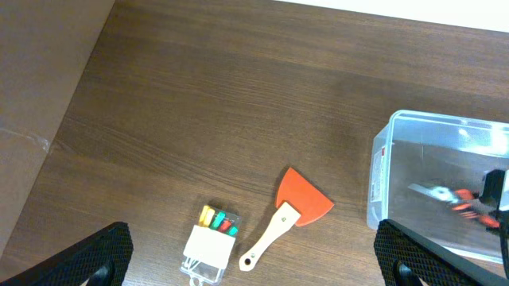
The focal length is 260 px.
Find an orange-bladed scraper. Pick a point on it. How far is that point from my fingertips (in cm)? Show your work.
Where the fingertips would meet: at (252, 234), depth ≈ 9.5 cm
Orange-bladed scraper: at (303, 205), depth ≈ 43.5 cm
Ahead = object depth − fingertip depth = 43.5 − 9.5 = 34.0 cm
Right of the fingertips ≈ 8.2 cm
Down from the fingertips ≈ 7.1 cm
Total distance = √(ahead² + right² + down²) = √(34.0² + 8.2² + 7.1²) = 35.7 cm
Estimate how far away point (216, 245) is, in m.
0.410
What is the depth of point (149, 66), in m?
0.544
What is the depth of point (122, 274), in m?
0.091
